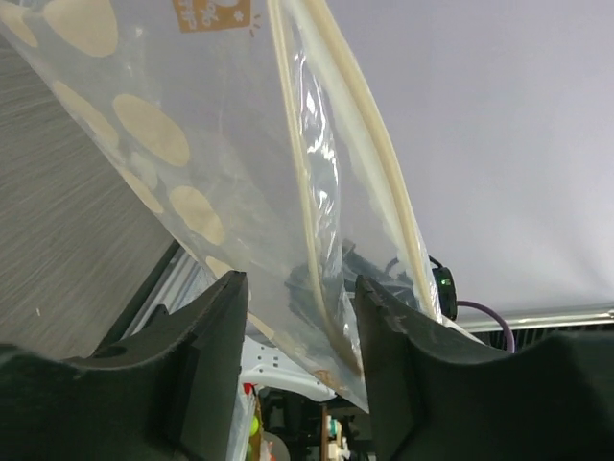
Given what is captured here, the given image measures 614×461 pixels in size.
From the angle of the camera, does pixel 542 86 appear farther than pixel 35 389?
Yes

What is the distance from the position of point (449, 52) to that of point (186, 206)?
0.603m

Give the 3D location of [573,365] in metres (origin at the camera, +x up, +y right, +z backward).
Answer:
(-0.012, 0.024, -0.034)

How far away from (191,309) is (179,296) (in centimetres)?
65.2

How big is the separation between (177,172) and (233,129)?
33 millimetres

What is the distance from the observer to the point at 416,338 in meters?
0.082

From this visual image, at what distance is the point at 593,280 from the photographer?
831mm

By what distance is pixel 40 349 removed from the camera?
39.2cm

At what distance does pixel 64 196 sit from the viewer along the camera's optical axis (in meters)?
0.446

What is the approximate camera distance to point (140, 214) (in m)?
0.609

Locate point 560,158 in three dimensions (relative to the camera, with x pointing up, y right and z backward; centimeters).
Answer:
(13.6, 46.7, -68.8)

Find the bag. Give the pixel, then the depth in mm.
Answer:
[192,144], 145 mm

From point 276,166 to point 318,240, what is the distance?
32mm

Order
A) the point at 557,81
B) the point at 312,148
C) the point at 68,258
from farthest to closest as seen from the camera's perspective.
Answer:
the point at 557,81 > the point at 68,258 > the point at 312,148

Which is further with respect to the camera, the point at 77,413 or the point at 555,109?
the point at 555,109

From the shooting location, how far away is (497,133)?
26.52 inches

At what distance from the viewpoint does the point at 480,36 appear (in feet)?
1.955

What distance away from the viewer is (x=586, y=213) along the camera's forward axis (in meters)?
0.743
